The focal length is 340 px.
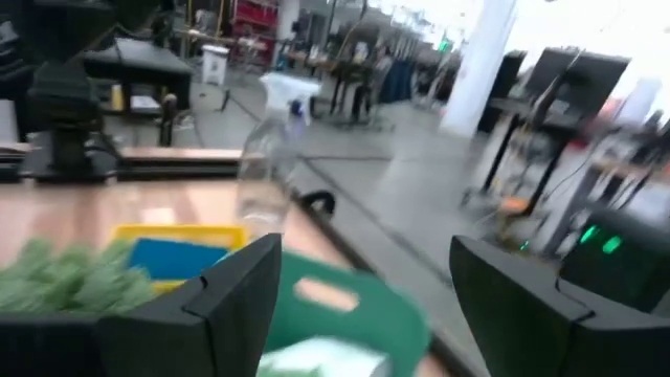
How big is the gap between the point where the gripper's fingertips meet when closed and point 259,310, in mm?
40

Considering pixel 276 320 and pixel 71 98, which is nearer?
pixel 276 320

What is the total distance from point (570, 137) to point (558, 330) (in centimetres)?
345.3

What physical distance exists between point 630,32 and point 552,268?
2.539 m

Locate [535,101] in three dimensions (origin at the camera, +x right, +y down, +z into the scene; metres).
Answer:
(1.682, -0.757, 2.852)

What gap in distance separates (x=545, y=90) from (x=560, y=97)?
125mm

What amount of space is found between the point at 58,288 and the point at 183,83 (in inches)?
38.79

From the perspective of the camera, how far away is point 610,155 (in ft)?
8.844

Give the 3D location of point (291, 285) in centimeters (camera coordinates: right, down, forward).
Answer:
(-4.2, 9.0, 32.6)

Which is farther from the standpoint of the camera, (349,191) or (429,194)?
(429,194)

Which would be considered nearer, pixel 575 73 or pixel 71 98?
pixel 71 98

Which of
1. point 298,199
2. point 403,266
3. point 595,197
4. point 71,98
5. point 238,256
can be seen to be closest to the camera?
point 238,256

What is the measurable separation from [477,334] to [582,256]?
2955 mm

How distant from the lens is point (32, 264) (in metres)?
0.217

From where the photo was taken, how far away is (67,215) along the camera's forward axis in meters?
0.489

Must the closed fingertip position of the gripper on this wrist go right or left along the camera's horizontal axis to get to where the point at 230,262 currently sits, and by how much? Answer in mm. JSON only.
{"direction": "left", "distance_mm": 36}

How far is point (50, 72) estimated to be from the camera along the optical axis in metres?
0.497

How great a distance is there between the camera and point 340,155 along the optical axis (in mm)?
4052

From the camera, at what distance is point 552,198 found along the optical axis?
3345mm

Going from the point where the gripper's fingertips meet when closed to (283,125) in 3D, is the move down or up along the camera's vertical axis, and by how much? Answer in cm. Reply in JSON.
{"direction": "up", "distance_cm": 10.8}

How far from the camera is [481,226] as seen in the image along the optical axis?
3075mm

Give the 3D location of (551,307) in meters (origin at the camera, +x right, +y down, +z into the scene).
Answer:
(0.040, 0.022, 0.063)

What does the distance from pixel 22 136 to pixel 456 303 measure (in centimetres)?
202.6

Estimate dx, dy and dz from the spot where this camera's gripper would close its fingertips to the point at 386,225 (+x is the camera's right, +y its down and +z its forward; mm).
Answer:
(390, 253, 2562)

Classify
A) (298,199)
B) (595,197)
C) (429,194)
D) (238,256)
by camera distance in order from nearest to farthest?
(238,256)
(298,199)
(595,197)
(429,194)

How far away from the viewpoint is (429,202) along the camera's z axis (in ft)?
10.894

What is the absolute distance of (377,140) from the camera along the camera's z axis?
16.625ft
